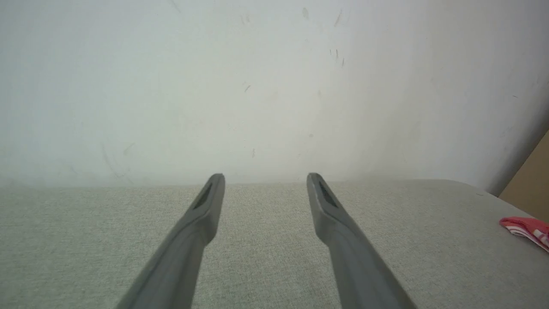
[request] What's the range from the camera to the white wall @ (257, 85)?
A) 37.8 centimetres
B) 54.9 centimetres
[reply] A
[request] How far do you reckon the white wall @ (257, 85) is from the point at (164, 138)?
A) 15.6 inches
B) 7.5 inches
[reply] B
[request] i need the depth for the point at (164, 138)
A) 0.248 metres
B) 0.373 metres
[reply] B
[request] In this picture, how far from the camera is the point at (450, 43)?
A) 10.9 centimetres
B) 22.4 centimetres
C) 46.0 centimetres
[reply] C
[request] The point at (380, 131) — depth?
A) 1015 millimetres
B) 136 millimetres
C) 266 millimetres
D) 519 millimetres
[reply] D
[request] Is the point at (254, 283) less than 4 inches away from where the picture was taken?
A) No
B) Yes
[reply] A
